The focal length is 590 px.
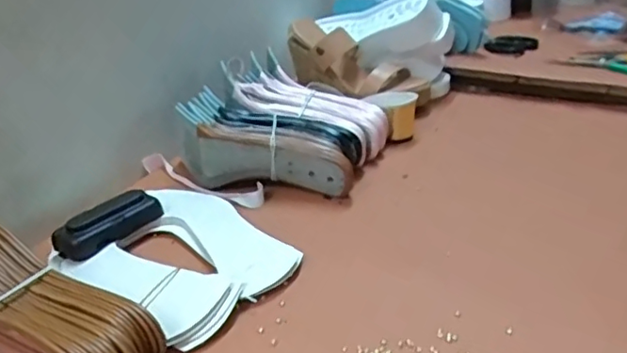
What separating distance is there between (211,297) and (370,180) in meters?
0.256

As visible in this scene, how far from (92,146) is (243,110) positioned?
0.178 metres

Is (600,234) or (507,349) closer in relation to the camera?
(507,349)

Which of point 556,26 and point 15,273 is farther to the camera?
point 556,26

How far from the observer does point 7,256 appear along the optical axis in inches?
18.73

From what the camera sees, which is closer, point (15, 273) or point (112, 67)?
point (15, 273)

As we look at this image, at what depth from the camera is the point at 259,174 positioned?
66.4 cm

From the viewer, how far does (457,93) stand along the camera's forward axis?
87.9cm

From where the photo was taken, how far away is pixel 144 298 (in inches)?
19.65

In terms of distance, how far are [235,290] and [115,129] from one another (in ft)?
1.001

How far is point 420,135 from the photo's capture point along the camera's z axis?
77.0 centimetres

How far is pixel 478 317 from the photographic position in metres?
0.469

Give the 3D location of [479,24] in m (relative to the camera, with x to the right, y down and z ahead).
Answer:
(0.254, -0.233, 0.898)

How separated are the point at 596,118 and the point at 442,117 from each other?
0.676 ft

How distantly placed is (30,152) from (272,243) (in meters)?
0.274

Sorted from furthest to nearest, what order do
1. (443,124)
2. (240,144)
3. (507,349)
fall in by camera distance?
1. (443,124)
2. (240,144)
3. (507,349)

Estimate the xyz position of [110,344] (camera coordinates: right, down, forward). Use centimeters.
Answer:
(-14.1, 11.7, 40.8)

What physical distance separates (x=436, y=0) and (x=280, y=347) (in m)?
0.613

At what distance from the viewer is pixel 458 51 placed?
0.940m

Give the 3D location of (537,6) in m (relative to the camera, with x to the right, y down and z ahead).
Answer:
(0.403, -0.307, 1.061)

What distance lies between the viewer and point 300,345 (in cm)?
45.8

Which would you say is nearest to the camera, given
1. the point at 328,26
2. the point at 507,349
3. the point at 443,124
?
the point at 507,349

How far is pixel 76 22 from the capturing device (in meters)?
0.640
